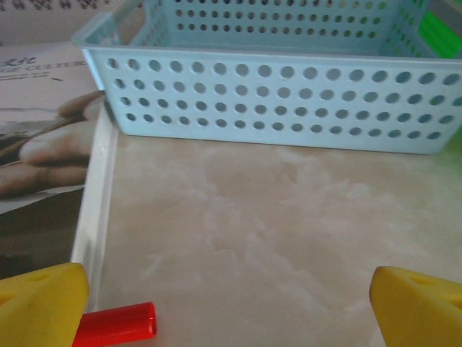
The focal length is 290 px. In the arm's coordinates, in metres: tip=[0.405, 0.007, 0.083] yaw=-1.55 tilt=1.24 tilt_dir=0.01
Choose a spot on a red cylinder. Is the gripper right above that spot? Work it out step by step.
Red cylinder: pixel (115, 324)
Going straight down, the gripper lands at: (225, 340)
Offset right in the image ≈ -0.052 m
Offset up in the image ≈ 0.002 m
Image right, in the arm's axes = (cos(yaw), sin(yaw)) = (cos(-1.55), sin(-1.55)) = (0.021, -1.000)
Image up, in the arm's axes = (-sin(yaw), cos(yaw)) = (1.000, 0.021)
Move = offset right × image right + offset up × image up = -0.052 × (0.021, -1.000) + 0.002 × (1.000, 0.021) = (0.001, 0.052) m
Target = tip + move = (0.405, 0.007) + (0.001, 0.052) = (0.406, 0.059) m
Distance to move = √(0.001² + 0.052²) = 0.052 m
Lined up (within 0.02 m)? 0.052 ≥ 0.02, so no
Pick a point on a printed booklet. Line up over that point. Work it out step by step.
Printed booklet: pixel (36, 144)
Going straight down, the gripper lands at: (225, 340)
Offset right in the image ≈ -0.125 m
Offset up in the image ≈ 0.102 m
Image right, in the arm's axes = (cos(yaw), sin(yaw)) = (cos(-1.55), sin(-1.55)) = (0.021, -1.000)
Image up, in the arm's axes = (-sin(yaw), cos(yaw)) = (1.000, 0.021)
Move = offset right × image right + offset up × image up = -0.125 × (0.021, -1.000) + 0.102 × (1.000, 0.021) = (0.099, 0.127) m
Target = tip + move = (0.405, 0.007) + (0.099, 0.127) = (0.504, 0.134) m
Distance to move = √(0.099² + 0.127²) = 0.161 m
Lined up before the move (within 0.02 m)? 0.161 ≥ 0.02, so no
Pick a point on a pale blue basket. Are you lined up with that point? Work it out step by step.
Pale blue basket: pixel (274, 61)
Going straight down, the gripper lands at: (225, 340)
Offset right in the image ≈ 0.028 m
Offset up in the image ≈ 0.135 m
Image right, in the arm's axes = (cos(yaw), sin(yaw)) = (cos(-1.55), sin(-1.55)) = (0.021, -1.000)
Image up, in the arm's axes = (-sin(yaw), cos(yaw)) = (1.000, 0.021)
Move = offset right × image right + offset up × image up = 0.028 × (0.021, -1.000) + 0.135 × (1.000, 0.021) = (0.136, -0.025) m
Target = tip + move = (0.405, 0.007) + (0.136, -0.025) = (0.541, -0.018) m
Distance to move = √(0.136² + (-0.025)²) = 0.138 m
Lined up (within 0.02 m)? 0.138 ≥ 0.02, so no
